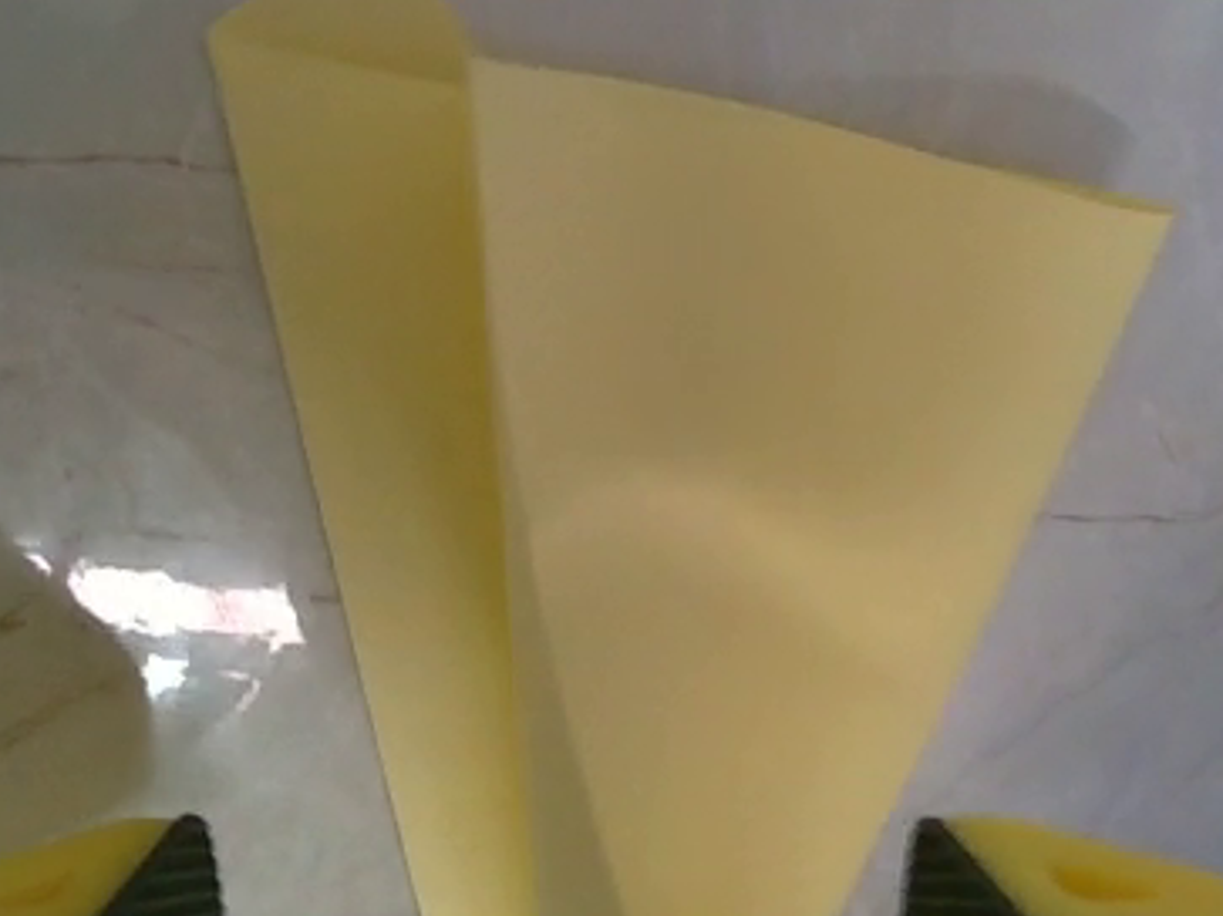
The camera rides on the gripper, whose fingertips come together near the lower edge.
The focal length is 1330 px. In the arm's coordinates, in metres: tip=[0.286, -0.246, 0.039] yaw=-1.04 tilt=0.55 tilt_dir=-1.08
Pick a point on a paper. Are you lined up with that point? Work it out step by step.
Paper: at (668, 513)
Where the gripper would land: (424, 716)
Gap right in the picture ≈ 0.022 m
Gap up in the picture ≈ 0.014 m
Picture right, in the arm's axes = (cos(yaw), sin(yaw)) = (cos(-1.04), sin(-1.04)) = (0.506, -0.862)
Picture up, in the arm's axes = (-sin(yaw), cos(yaw)) = (0.862, 0.506)
Move = gap right * picture right + gap up * picture up = 0.022 * (0.506, -0.862) + 0.014 * (0.862, 0.506) = (0.023, -0.012) m
New position = tip + move = (0.286, -0.246) + (0.023, -0.012) = (0.309, -0.258) m
Distance to move = sqrt(0.023^2 + (-0.012)^2) = 0.026 m
Lined up (within 0.02 m)? 0.026 >= 0.02, so no
